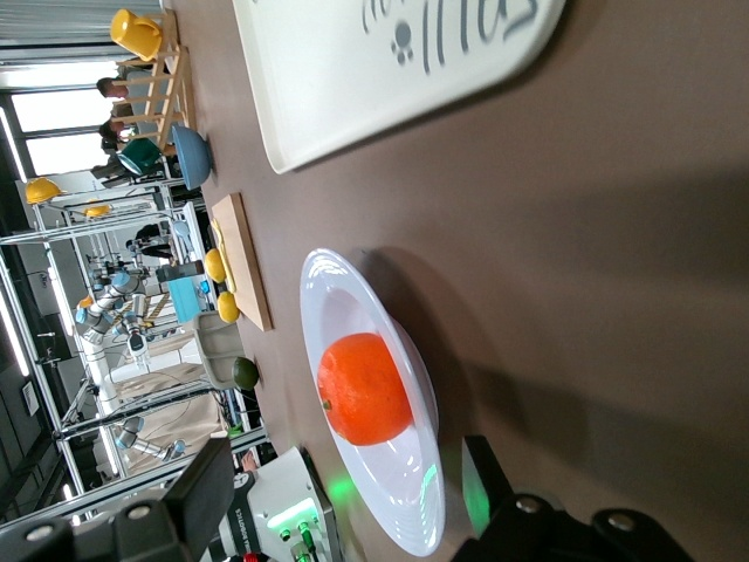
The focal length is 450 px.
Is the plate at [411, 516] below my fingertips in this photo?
yes
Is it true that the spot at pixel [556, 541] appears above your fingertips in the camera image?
no
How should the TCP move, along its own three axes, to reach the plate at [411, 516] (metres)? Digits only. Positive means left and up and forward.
-0.035, -0.113, 0.126
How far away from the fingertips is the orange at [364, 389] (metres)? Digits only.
0.109
